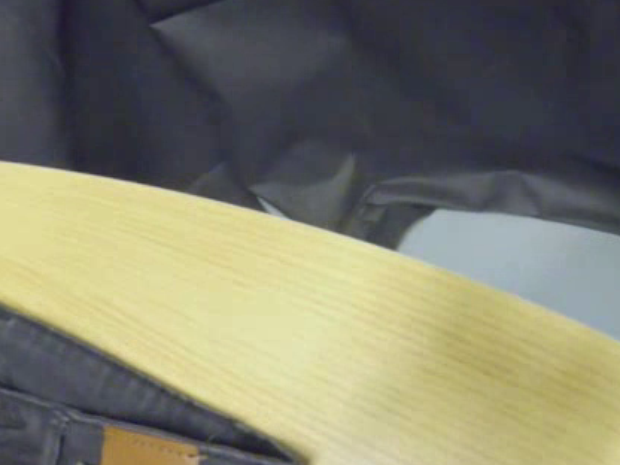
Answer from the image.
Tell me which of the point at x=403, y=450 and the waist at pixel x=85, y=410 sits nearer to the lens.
The point at x=403, y=450.

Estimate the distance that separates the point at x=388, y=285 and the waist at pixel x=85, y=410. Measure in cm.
13.5 cm.

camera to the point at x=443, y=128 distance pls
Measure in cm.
87.2 cm.

